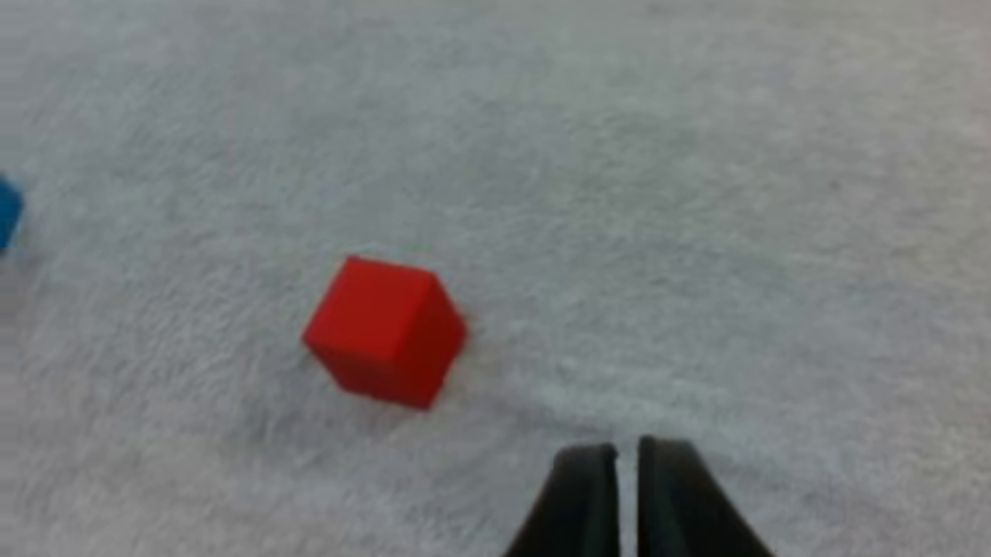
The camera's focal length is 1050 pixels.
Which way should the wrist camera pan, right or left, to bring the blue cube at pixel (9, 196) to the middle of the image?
Left.
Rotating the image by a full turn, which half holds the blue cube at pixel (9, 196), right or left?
Left.
